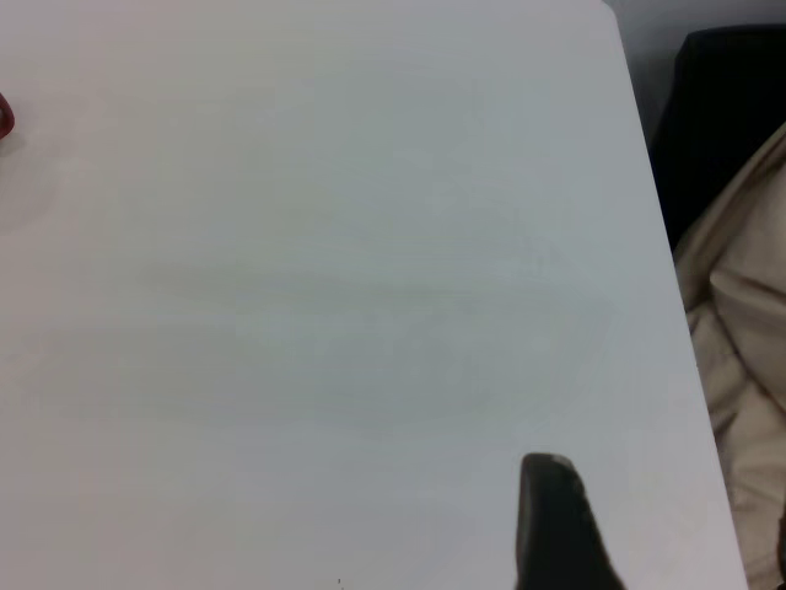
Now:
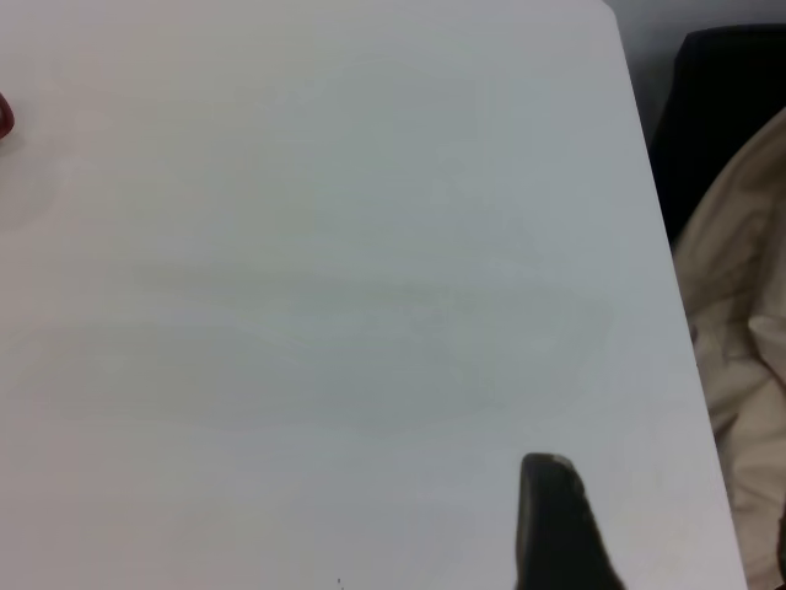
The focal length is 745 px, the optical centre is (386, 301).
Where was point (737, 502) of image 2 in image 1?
[737, 500]
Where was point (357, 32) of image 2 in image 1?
[358, 32]
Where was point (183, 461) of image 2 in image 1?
[184, 460]
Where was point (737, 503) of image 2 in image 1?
[737, 501]
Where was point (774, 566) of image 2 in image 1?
[774, 565]
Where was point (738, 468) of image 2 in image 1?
[738, 467]
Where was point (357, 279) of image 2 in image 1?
[358, 279]
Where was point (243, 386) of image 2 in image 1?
[244, 386]
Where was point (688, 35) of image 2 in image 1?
[688, 35]
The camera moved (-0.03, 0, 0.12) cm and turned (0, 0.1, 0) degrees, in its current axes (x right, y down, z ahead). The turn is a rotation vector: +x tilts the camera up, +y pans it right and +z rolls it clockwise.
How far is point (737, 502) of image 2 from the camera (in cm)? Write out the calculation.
Same point in image 1: (737, 500)
Lens distortion: small
With the camera's turn undone = (737, 500) rotated by (0, -0.1, 0) degrees = (735, 500)
Disparity in x = 735 - 737 = -2 px, too small to triangulate
Estimated depth ≈ 59.9 cm
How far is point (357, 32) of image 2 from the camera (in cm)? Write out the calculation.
Same point in image 1: (358, 32)
Lens distortion: small
With the camera's turn undone = (358, 32) rotated by (0, -0.1, 0) degrees = (357, 32)
Disparity in x = 357 - 357 = 0 px, too small to triangulate
Estimated depth ≈ 66.5 cm
